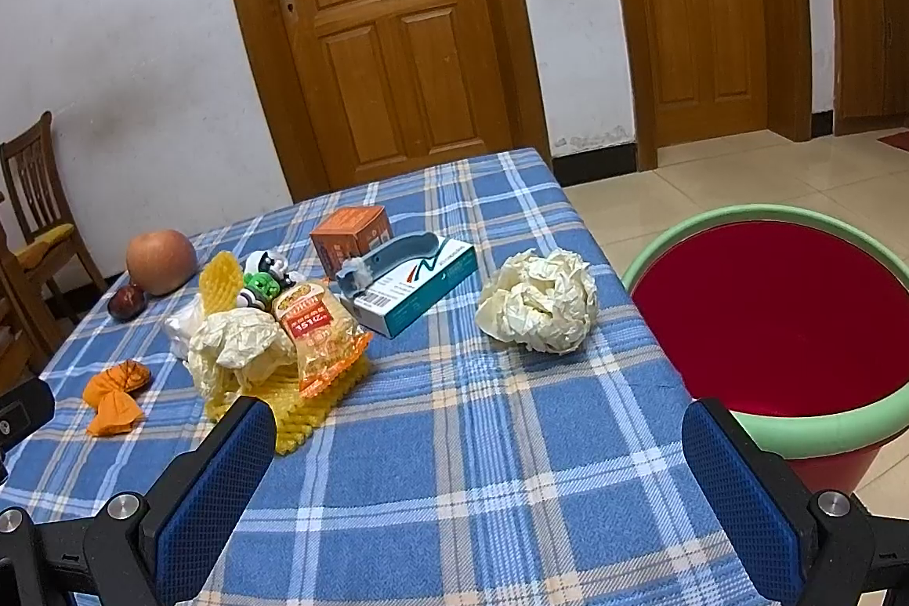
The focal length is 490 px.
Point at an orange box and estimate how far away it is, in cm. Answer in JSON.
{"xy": [347, 232], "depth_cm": 34.4}
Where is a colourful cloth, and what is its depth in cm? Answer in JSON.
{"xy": [491, 547], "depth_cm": 16.6}
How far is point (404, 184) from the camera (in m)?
0.527
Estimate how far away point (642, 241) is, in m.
1.426
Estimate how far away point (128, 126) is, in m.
1.444
